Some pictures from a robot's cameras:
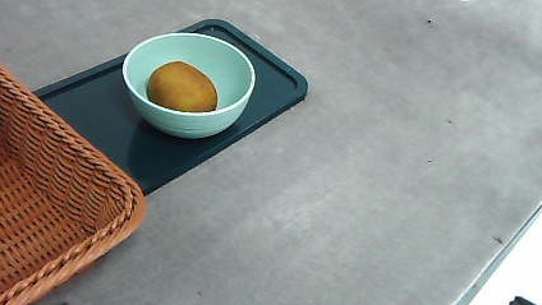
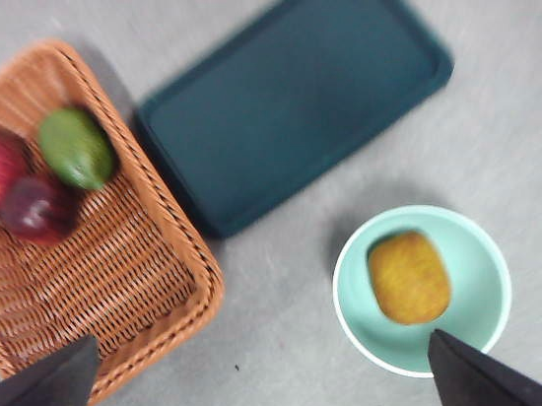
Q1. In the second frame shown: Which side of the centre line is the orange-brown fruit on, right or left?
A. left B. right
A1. B

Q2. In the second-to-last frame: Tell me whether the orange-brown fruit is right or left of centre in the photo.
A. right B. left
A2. B

